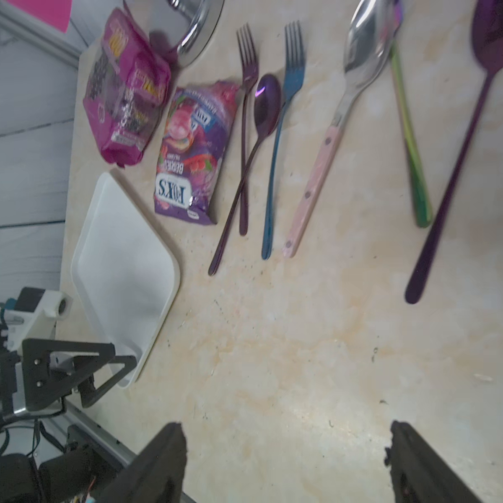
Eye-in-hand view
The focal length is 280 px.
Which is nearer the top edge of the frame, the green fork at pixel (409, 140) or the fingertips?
The green fork at pixel (409, 140).
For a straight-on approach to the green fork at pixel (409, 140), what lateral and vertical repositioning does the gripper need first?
8.8 centimetres right, 6.8 centimetres up.
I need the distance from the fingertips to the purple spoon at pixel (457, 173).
18.6 centimetres.
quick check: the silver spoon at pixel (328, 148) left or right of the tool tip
Right.
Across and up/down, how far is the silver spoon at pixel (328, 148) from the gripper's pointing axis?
3.1 centimetres right, 5.8 centimetres up.
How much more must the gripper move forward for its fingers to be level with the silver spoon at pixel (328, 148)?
20.3 centimetres.
